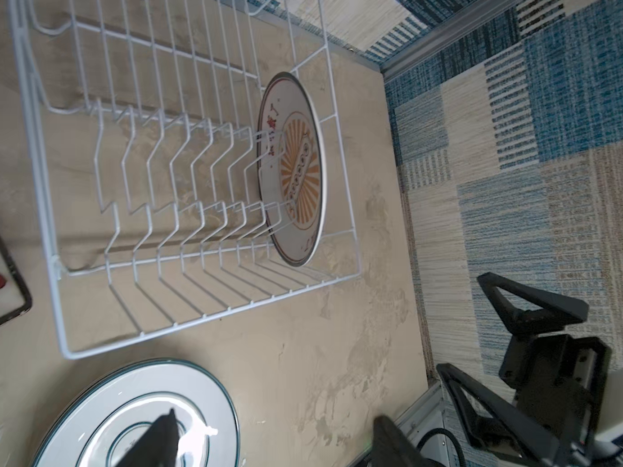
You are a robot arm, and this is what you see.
**how much to nudge the hand left or right for the rack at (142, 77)
(Unit: cm) Count right as positive.**
-15.7

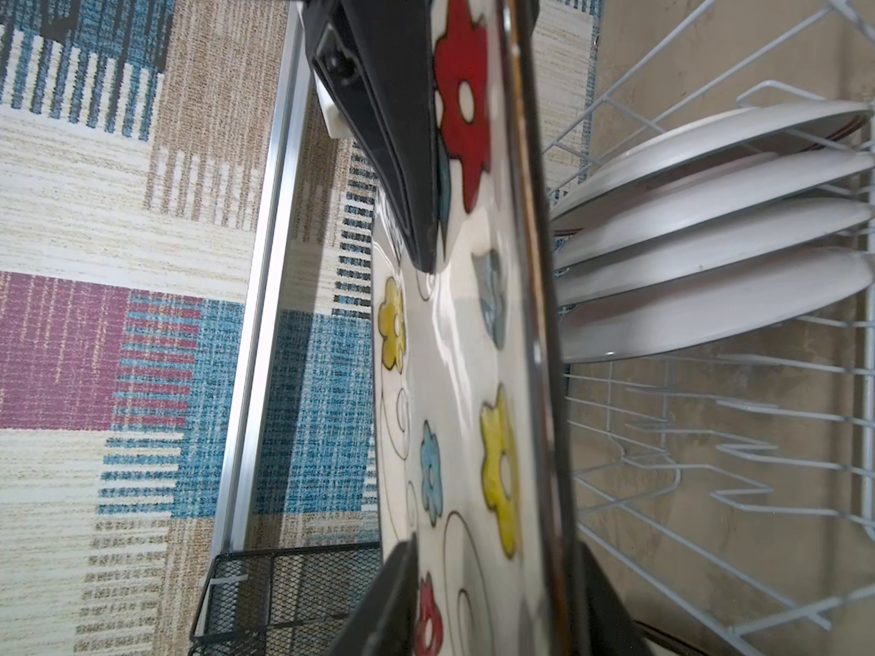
**how much to nudge the hand left or right for the plate at (741, 237)
(Unit: cm) Positive means right.**
10.0

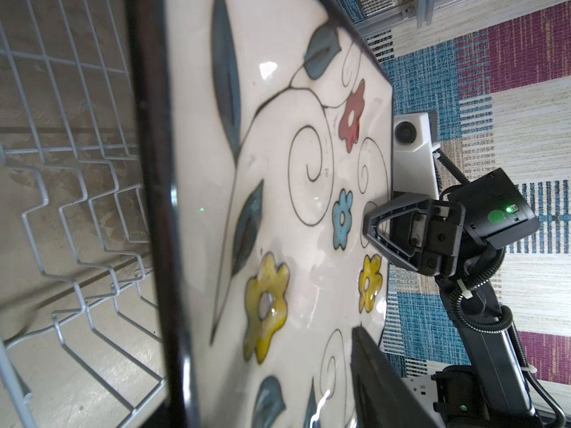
**how much to nudge the hand left or right for the dish rack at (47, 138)
(Unit: cm) Use signs: + is right.**
-24.4

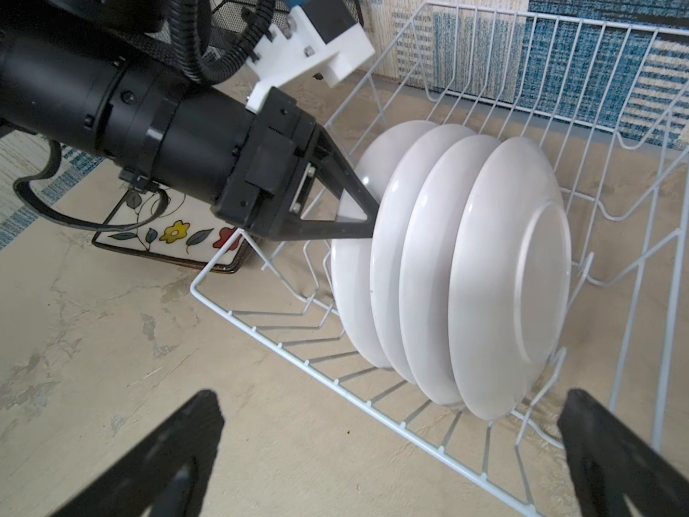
**how much to nudge the hand left or right for the round white plate at (433, 226)
(Unit: cm) Count right as positive.**
2.5

